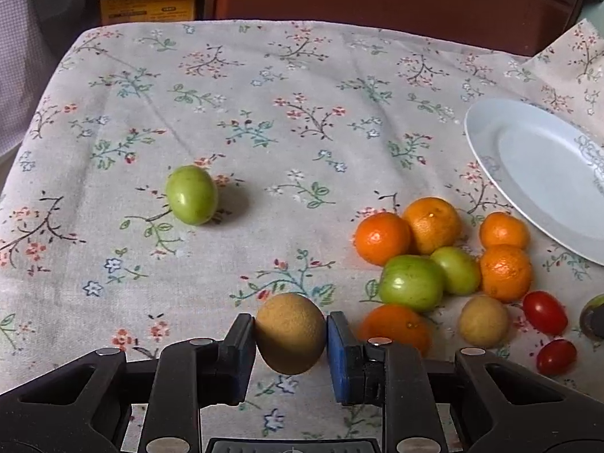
Operator: What's the depth to the floral tablecloth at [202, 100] in inches?
Robot: 12 inches
Operator: In this image, is the lone green fruit at [192, 195] narrower than 2 inches? True or false?
Robot: True
Operator: Given the tan round fruit at [291, 332] and the lone green fruit at [192, 195], return the one farther from the camera.
Robot: The lone green fruit
